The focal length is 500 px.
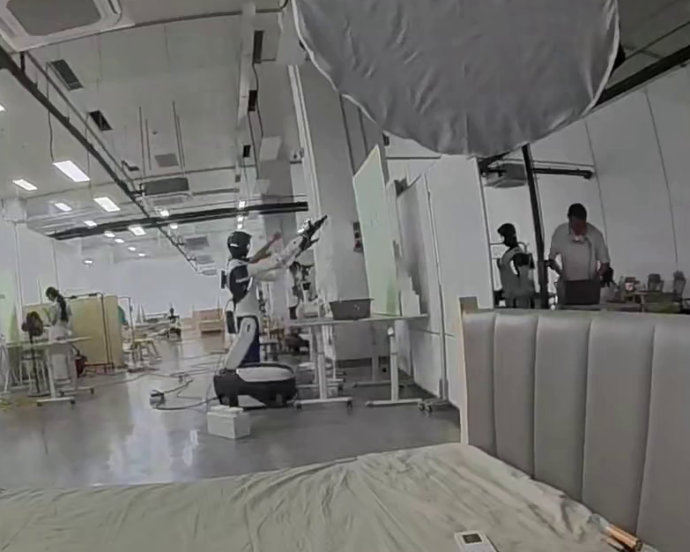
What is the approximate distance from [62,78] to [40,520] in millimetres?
8006

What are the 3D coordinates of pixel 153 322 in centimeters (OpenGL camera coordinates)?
(-282.1, -65.5, -703.8)

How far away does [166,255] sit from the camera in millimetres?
7416

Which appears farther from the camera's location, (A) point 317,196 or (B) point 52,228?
(B) point 52,228

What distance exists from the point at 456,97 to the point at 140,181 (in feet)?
24.757

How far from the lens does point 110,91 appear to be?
7466mm

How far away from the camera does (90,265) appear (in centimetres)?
697.8

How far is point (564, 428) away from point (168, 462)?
2.511 metres

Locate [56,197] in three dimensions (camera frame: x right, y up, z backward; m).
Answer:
(-4.505, 1.436, -7.126)

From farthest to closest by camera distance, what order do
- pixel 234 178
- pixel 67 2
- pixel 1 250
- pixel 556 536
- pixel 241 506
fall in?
pixel 234 178 > pixel 1 250 > pixel 67 2 > pixel 241 506 > pixel 556 536

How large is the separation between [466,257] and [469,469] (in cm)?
223.0

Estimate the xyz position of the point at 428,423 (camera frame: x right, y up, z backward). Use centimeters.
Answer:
(61.8, -98.8, -342.5)

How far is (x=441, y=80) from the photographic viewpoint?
1318 millimetres

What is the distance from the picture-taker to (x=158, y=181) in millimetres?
7809

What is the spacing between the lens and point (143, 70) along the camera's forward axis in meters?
7.211

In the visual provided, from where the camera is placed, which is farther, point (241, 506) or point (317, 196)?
point (317, 196)

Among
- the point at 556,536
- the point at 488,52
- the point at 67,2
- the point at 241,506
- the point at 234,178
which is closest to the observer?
the point at 556,536

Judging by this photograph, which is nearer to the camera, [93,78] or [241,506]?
[241,506]

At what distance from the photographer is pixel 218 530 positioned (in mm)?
816

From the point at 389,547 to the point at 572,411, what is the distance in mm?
425

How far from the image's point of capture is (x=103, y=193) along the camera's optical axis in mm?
7419

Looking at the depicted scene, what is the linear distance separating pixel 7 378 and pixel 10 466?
3751 mm

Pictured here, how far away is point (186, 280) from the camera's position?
24.287ft
